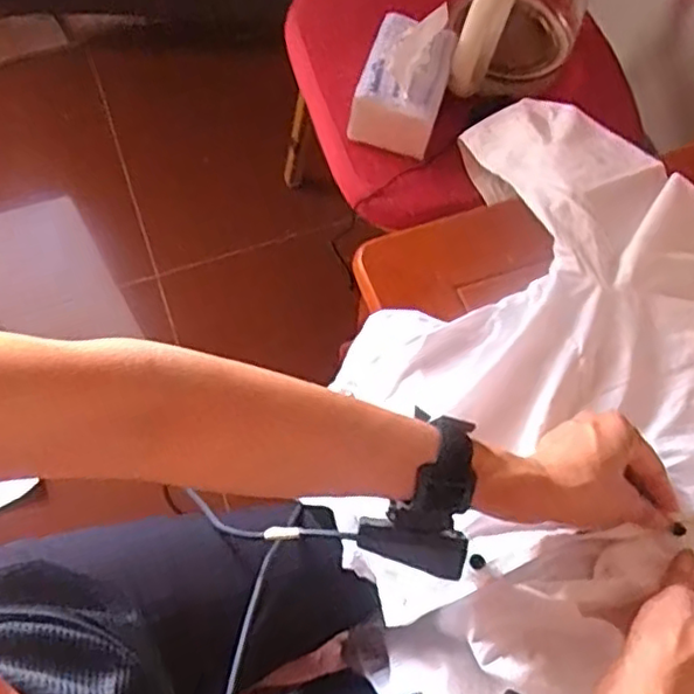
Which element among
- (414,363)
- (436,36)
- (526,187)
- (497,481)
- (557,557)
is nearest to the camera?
(497,481)

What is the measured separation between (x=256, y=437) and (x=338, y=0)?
30.12 inches

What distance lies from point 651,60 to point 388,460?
1107 millimetres

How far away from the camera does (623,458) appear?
0.46 metres

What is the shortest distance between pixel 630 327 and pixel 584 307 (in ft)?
0.14

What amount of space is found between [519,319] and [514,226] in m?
0.10

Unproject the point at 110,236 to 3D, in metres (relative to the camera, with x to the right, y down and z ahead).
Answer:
(-0.539, -0.252, 1.627)

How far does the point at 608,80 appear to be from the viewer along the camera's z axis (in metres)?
0.95

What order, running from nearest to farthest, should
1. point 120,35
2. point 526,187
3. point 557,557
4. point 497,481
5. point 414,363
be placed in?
point 497,481 → point 557,557 → point 414,363 → point 526,187 → point 120,35

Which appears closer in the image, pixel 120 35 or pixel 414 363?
pixel 414 363

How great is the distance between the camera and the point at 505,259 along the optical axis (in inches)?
23.77

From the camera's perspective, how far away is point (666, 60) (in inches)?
47.91

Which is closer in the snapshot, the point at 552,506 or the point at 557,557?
the point at 552,506

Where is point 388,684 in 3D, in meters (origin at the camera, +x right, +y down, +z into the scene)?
(0.033, 0.269, 0.564)

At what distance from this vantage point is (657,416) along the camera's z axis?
1.785 ft

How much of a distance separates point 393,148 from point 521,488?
0.48 metres

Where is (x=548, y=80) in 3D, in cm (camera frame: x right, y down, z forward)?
(24.9, -33.0, 88.1)

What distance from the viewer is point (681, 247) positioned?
58.4 centimetres

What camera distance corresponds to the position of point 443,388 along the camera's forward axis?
54.6 centimetres

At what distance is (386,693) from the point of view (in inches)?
22.01

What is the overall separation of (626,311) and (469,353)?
0.13 meters

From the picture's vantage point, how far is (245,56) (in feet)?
4.99

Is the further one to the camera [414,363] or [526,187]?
[526,187]
